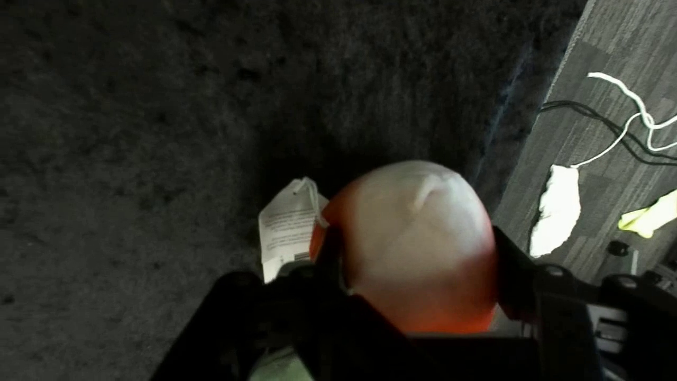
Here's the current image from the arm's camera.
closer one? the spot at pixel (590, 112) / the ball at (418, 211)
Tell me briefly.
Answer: The closer one is the ball at (418, 211).
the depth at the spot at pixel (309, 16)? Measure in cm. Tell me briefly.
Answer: About 14.5 centimeters from the camera.
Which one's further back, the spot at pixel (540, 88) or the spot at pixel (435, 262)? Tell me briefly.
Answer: That's the spot at pixel (540, 88).
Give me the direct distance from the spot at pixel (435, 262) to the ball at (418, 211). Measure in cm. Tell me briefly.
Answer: Somewhere around 2.0 centimeters.
